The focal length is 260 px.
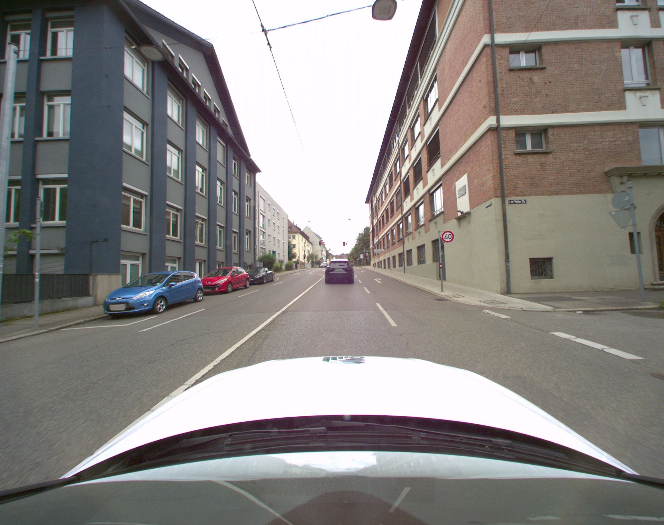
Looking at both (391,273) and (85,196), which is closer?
(85,196)

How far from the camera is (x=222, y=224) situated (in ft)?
74.1

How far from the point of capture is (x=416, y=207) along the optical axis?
22538 millimetres

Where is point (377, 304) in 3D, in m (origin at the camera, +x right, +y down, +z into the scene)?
(1.60, 1.44, 8.90)

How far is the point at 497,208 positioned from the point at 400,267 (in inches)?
769

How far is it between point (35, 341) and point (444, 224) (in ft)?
58.0

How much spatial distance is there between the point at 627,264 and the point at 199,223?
24.1m

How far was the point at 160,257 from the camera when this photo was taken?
14.8m

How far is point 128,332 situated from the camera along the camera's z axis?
21.7 feet

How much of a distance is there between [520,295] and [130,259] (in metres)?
17.9

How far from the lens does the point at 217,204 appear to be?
71.4 feet

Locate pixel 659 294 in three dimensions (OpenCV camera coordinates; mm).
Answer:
(11798, 1127, 8888)

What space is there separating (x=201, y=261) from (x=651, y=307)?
23.0 meters

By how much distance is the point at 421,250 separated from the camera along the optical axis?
2143 centimetres

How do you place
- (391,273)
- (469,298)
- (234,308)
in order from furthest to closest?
(391,273) → (469,298) → (234,308)

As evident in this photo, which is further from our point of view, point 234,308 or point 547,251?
point 547,251

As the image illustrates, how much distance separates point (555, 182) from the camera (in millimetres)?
10558

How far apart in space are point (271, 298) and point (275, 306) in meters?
2.38

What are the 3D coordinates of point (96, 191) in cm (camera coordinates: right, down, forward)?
(-1009, -300, 1132)

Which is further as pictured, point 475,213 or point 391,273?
point 391,273

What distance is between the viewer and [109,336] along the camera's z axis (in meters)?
6.30

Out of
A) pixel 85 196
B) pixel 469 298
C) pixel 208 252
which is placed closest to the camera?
pixel 469 298

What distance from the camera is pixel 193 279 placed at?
11435 mm
